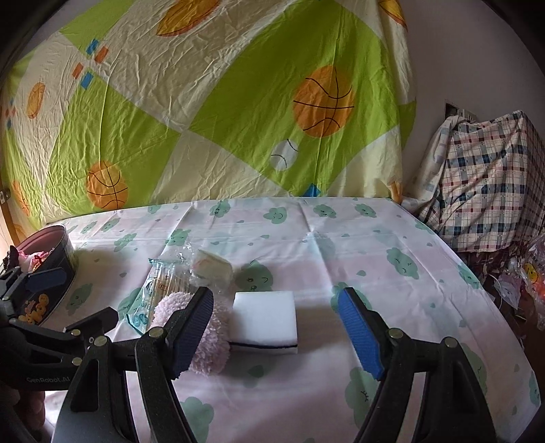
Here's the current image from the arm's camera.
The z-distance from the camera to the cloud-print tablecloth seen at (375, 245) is 29.8 centimetres.
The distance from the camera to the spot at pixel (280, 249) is 29.8 centimetres.
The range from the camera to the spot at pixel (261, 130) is 39.6 centimetres.
